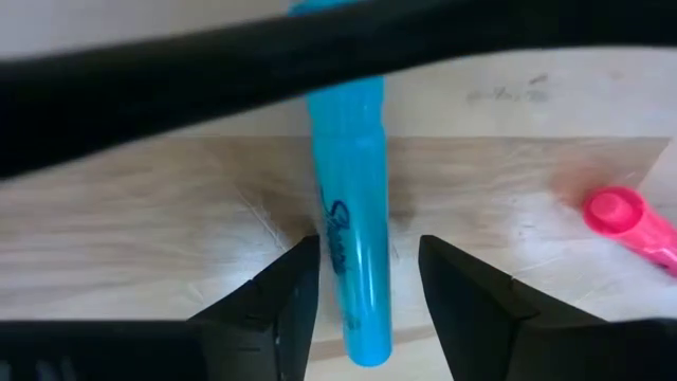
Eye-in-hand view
the spot at pixel (x=387, y=243) → the light-blue plastic highlighter marker at (x=354, y=264) length - 1.1 cm.
more remote of the light-blue plastic highlighter marker at (x=354, y=264) and the spot at pixel (x=476, y=301) - The light-blue plastic highlighter marker at (x=354, y=264).
distance between the spot at pixel (x=439, y=75) and the spot at pixel (x=238, y=207) - 5.9 cm.
